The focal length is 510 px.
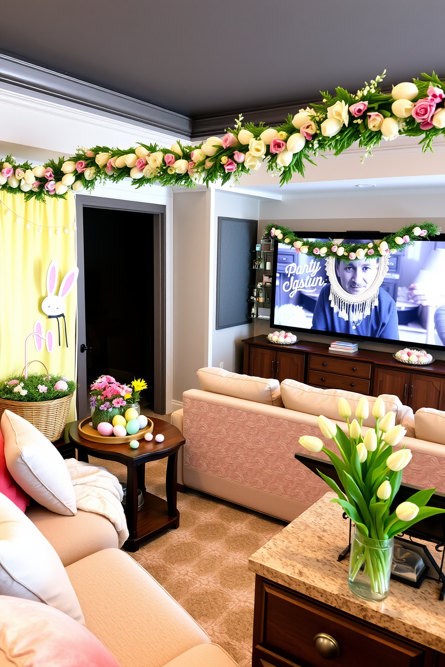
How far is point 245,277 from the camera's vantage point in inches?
227

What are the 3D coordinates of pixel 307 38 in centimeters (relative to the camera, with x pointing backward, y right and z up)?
(-267, 45, 155)

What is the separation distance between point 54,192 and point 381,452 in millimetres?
2503

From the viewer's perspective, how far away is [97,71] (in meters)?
3.25

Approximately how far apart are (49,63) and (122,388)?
81.4 inches

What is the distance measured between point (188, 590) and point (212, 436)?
989 mm

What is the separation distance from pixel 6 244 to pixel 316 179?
2.67 meters

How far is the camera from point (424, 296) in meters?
4.89

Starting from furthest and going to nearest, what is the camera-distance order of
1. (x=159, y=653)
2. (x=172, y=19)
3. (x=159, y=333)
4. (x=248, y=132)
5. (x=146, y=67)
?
(x=159, y=333), (x=146, y=67), (x=172, y=19), (x=248, y=132), (x=159, y=653)

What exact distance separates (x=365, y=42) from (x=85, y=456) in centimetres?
287

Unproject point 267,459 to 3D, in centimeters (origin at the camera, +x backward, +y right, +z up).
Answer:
(-310, 27, -77)

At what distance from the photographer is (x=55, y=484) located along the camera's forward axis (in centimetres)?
223

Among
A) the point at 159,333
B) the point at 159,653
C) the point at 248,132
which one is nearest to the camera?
the point at 159,653

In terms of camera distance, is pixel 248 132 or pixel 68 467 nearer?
pixel 248 132

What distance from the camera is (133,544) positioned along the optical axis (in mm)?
2848

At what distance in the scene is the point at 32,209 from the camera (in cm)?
366

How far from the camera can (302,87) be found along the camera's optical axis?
3467 millimetres

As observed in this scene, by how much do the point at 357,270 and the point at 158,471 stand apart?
9.37 ft

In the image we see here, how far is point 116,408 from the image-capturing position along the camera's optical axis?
10.1 ft

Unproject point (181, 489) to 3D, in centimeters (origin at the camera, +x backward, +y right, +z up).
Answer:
(-362, -29, -112)

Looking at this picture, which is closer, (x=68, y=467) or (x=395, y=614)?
(x=395, y=614)

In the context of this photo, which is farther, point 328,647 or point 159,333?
point 159,333

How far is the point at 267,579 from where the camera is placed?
1.40 metres
